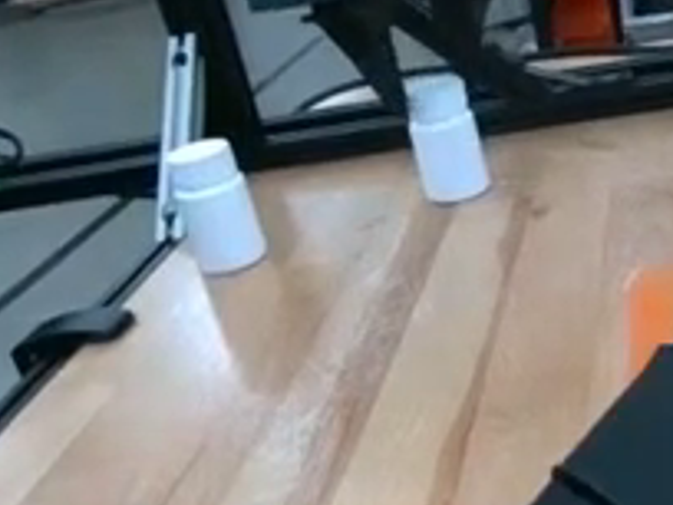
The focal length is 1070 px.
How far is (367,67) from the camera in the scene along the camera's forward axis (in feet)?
2.051

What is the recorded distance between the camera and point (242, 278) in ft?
2.082

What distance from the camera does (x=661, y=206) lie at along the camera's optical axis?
0.568 m

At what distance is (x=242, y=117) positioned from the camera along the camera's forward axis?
808mm

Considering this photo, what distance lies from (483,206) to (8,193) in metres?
0.418

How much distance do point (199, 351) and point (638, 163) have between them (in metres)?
0.279

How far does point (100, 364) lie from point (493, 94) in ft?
1.120

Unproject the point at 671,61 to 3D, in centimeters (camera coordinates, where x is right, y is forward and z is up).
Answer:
(24.2, 73.9, 13.9)

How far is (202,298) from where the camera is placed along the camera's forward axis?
624 mm

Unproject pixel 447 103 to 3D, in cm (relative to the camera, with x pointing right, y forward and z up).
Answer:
(6.7, 63.5, 8.9)

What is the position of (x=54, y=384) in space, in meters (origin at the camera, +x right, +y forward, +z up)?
(-0.132, 0.574, -0.064)

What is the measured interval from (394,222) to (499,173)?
0.082 meters

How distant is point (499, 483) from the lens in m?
0.385

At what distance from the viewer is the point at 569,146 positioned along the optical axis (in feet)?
2.273

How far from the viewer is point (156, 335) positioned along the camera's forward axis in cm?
59.5

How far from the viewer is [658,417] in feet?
0.269
